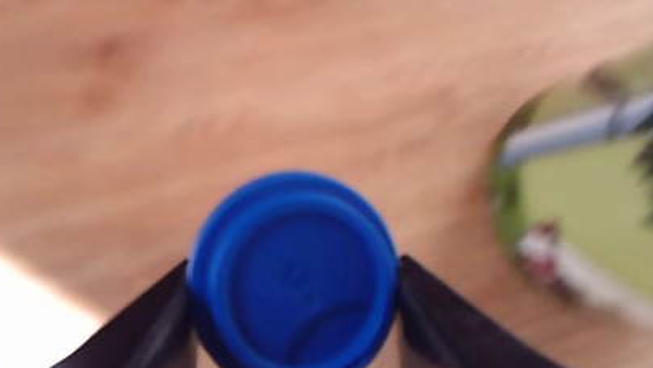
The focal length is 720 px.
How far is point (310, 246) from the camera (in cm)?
11.5
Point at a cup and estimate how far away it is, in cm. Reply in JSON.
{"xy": [652, 203], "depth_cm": 16.0}
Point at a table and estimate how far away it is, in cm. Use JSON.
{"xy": [227, 66], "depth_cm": 20.6}
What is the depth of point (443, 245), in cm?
22.0
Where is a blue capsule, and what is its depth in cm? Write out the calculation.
Position in the image: (292, 283)
Edges: (188, 286), (395, 286)
Apparent size = 395 - 188 = 207 px
Physical size ≈ 3.3 cm
Distance = focal length × physical size / apparent size = 720 × 3.3 / 207 = 11.5 cm
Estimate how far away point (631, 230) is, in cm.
16.8
